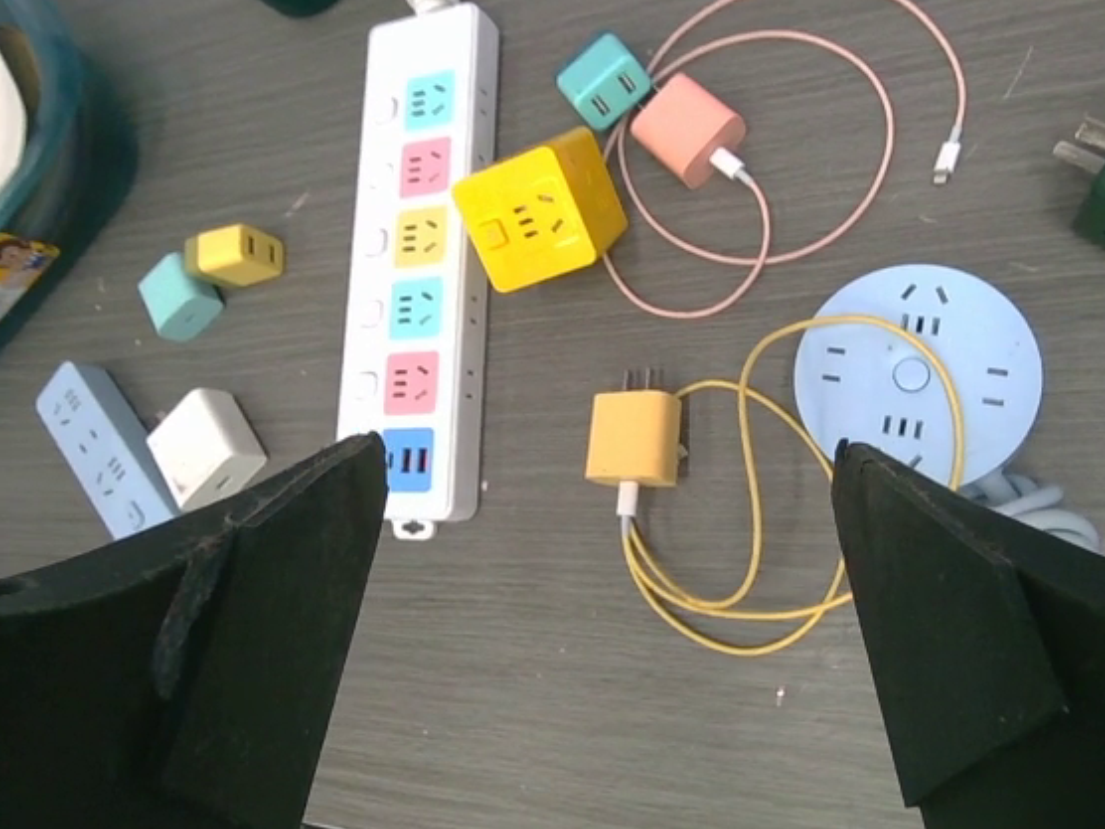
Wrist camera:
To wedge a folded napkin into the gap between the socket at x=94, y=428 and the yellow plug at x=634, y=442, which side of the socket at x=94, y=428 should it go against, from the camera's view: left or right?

Right

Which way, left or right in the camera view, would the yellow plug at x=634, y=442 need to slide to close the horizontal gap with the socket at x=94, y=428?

Left

